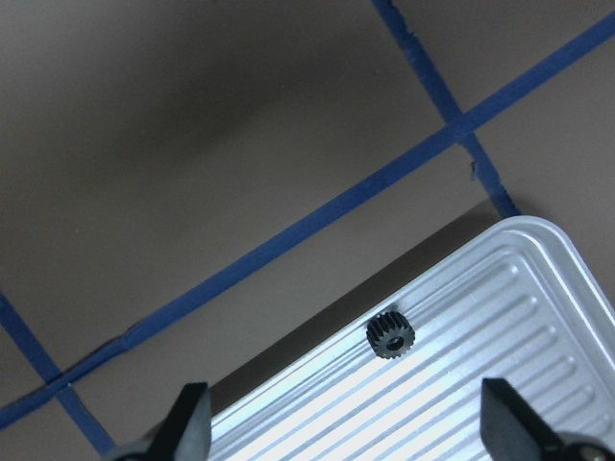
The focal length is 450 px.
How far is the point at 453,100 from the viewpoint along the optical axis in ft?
0.729

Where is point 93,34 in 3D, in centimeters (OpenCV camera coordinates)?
(-10.3, -9.3, 21.2)

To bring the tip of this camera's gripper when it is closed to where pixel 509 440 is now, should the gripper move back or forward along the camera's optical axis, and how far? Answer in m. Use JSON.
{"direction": "back", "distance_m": 0.036}

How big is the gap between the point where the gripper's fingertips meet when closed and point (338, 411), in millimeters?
81

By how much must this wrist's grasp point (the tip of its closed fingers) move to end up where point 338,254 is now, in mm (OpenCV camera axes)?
(3, -45, 67)

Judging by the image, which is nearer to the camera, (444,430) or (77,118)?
(77,118)

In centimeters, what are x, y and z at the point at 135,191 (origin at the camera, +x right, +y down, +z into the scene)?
(-8.5, -1.9, 21.9)

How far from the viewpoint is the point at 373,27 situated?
0.713 ft

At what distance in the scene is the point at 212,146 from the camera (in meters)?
0.219

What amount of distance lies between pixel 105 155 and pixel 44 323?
8.9 cm

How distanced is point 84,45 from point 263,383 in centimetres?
18.6

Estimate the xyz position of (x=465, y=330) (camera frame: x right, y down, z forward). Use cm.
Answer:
(8.1, 5.2, 23.1)

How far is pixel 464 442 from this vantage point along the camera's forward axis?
0.777ft

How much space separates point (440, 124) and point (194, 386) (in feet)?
0.545

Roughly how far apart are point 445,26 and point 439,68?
0.067 ft

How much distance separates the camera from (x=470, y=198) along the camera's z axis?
0.746 ft

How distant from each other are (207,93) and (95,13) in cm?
6.4

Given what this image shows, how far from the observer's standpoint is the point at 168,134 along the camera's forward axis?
21.7 cm

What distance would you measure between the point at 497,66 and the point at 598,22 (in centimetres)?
5.6

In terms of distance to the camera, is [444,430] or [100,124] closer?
[100,124]

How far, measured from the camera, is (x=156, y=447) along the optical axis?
11.0 centimetres

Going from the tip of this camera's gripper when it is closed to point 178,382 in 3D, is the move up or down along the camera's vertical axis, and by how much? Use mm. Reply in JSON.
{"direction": "down", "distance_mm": 20}

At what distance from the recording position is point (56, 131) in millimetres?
215

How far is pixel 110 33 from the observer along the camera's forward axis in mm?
212
